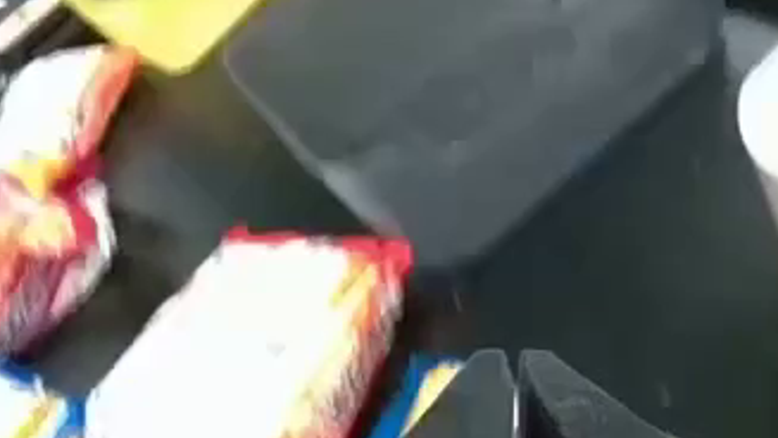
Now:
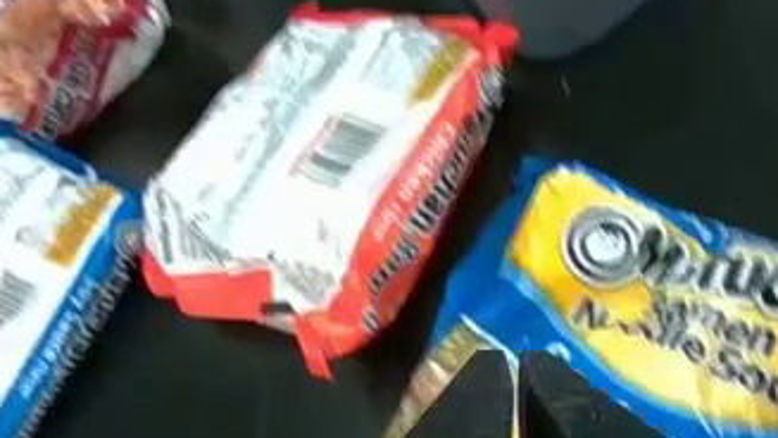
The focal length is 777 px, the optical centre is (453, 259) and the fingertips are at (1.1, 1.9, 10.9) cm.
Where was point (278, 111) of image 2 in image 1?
[211, 322]
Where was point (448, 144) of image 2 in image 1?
[357, 348]
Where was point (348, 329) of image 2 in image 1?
out of view
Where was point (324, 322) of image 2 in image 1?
out of view
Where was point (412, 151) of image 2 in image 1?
[328, 353]
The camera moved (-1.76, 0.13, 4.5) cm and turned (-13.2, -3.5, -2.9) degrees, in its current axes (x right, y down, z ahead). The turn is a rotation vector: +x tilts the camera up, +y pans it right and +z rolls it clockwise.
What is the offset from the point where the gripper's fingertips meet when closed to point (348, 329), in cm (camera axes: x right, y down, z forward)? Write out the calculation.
Same point in image 1: out of view, so can't triangulate
Depth by eye ~ 23.1 cm
Right of the camera = (x - centre x) * depth / focal length = (348 - 453) * 23.1 / 777 = -3.1 cm
Down from the camera = (y - centre y) * depth / focal length = (329 - 259) * 23.1 / 777 = 2.1 cm
Offset = (right, down, depth) - fingertips = (-3.1, 2.1, 23.1) - (1.1, 1.9, 10.9) = (-4.2, 0.2, 12.2) cm
If I closed now, would that point be between the fingertips? no
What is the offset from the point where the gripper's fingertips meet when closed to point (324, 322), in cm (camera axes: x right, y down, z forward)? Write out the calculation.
Same point in image 1: out of view, so can't triangulate
Depth by eye ~ 23.3 cm
Right of the camera = (x - centre x) * depth / focal length = (324 - 453) * 23.3 / 777 = -3.9 cm
Down from the camera = (y - centre y) * depth / focal length = (322 - 259) * 23.3 / 777 = 1.9 cm
Offset = (right, down, depth) - fingertips = (-3.9, 1.9, 23.3) - (1.1, 1.9, 10.9) = (-5.0, 0.0, 12.4) cm
If I closed now, would that point be between the fingertips? no
